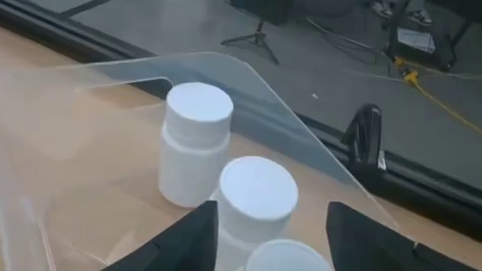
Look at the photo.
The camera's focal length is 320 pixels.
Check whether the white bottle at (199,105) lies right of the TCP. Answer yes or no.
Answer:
No
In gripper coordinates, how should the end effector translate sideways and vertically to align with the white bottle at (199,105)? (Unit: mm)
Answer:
left 33 and up 28
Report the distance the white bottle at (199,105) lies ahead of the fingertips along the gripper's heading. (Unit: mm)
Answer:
69
